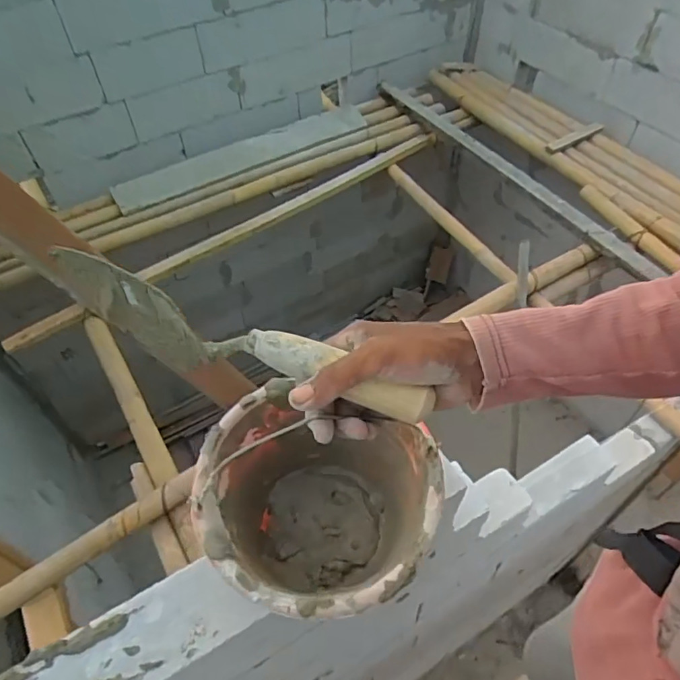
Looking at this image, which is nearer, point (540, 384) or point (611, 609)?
point (540, 384)

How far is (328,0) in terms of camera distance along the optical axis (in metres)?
2.231

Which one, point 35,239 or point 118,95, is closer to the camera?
point 35,239

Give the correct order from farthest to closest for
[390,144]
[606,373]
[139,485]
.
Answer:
1. [390,144]
2. [139,485]
3. [606,373]

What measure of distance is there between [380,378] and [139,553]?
7.866 feet

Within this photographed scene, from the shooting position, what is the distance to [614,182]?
6.579ft

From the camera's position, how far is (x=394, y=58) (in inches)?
99.13

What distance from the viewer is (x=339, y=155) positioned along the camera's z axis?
2.287 metres

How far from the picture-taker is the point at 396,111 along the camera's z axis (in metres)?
2.341

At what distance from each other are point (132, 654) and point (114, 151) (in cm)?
201.6

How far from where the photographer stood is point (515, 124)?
2.270 m

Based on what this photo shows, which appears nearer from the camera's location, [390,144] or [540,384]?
[540,384]

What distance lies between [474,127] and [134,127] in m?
1.428

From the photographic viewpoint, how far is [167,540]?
138.2 centimetres

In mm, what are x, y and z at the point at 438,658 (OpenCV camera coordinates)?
(439, 1420, 2398)

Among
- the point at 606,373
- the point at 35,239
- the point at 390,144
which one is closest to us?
the point at 606,373

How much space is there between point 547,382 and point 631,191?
1.928 m

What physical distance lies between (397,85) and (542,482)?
215.1 cm

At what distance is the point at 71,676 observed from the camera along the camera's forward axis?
1.844 ft

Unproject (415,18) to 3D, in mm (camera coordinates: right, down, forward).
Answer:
(330, -1415, 2370)

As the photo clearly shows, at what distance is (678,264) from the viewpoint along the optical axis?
1853mm

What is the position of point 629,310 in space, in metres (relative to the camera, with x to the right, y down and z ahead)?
(0.196, -0.020, 0.364)

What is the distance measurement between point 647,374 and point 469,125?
2.247 meters
